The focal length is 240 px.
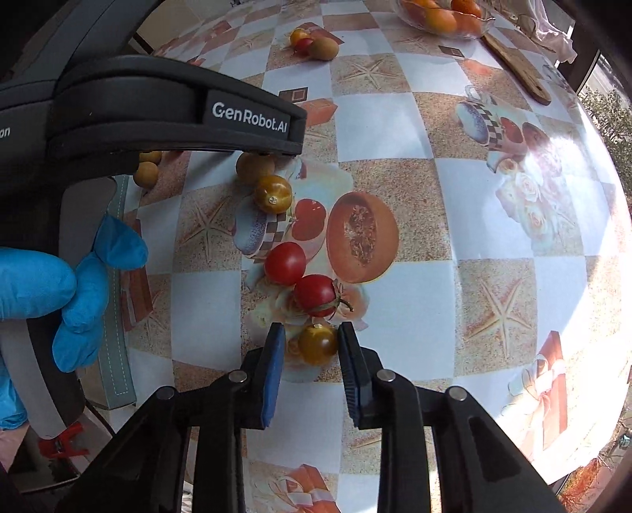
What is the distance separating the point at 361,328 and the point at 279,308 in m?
0.048

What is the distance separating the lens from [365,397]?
2.77 inches

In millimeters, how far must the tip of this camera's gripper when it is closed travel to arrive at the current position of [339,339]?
23

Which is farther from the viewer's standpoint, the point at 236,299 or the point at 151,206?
the point at 151,206

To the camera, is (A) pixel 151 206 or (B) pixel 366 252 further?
(A) pixel 151 206

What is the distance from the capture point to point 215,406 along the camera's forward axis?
0.199 feet

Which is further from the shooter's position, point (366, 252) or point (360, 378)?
point (366, 252)

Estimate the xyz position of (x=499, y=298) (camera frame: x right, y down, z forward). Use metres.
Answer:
(0.108, 0.016, 0.108)

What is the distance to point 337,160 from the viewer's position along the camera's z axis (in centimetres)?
14.4

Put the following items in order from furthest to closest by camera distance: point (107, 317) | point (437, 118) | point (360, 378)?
point (107, 317) > point (437, 118) > point (360, 378)

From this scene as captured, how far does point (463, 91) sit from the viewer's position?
12.7cm

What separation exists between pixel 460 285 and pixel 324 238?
83 millimetres

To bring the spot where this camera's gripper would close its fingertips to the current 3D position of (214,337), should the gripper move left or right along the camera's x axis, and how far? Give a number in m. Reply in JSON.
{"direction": "left", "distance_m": 0.064}

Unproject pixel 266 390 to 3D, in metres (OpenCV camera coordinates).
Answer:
(-0.015, 0.041, 0.075)

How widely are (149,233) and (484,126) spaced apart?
285 millimetres

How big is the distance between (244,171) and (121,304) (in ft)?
0.560

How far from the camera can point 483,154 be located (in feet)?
0.391

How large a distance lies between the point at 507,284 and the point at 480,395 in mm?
67

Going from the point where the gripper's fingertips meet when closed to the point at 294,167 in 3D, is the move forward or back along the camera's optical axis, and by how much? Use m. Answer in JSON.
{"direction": "forward", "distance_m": 0.021}

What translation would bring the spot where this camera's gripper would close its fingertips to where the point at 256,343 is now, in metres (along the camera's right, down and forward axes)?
(-0.033, 0.008, 0.010)

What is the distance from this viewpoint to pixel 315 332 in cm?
11.5

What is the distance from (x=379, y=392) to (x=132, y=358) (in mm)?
210

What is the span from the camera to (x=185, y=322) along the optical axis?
0.508 ft

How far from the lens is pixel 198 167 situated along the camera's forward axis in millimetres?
174

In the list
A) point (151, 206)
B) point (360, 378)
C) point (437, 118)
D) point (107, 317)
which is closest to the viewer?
point (360, 378)

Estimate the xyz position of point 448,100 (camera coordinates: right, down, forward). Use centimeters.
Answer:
(10.6, -13.0, 13.0)

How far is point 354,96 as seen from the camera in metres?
0.149
